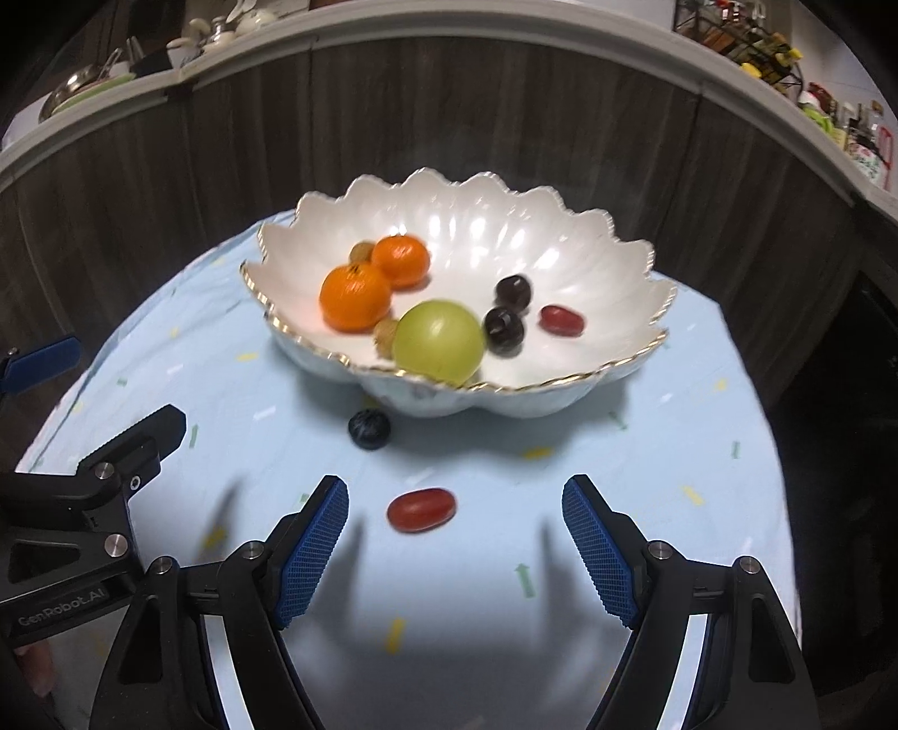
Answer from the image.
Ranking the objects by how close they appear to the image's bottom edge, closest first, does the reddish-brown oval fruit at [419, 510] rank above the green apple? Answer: yes
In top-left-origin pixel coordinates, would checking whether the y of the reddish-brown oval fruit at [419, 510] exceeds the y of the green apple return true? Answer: yes
